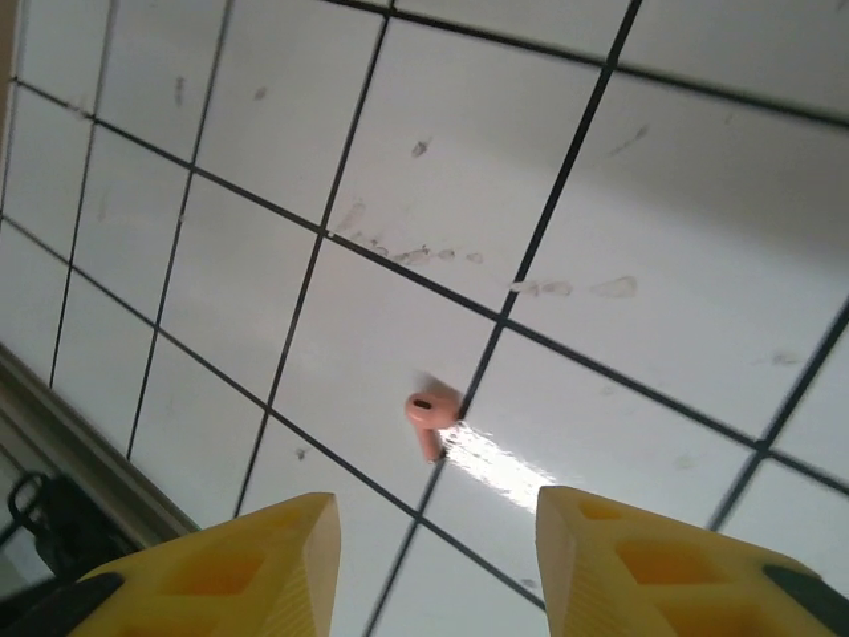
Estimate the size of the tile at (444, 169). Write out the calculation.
Actual span: about 9.4 cm
Opposite edges: (406, 264), (496, 45)
Span in pixels = sqrt((496 - 406)^2 + (264 - 45)^2) = 237 px
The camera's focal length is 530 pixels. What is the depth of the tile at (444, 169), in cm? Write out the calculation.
Depth = focal length * actual span / span in pixels = 530 * 9.4 / 237 = 21.0 cm
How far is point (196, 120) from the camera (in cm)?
28.7
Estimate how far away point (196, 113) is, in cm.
28.7
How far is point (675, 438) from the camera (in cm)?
18.4
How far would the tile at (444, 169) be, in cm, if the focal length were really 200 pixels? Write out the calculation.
Depth = focal length * actual span / span in pixels = 200 * 9.4 / 237 = 7.9 cm
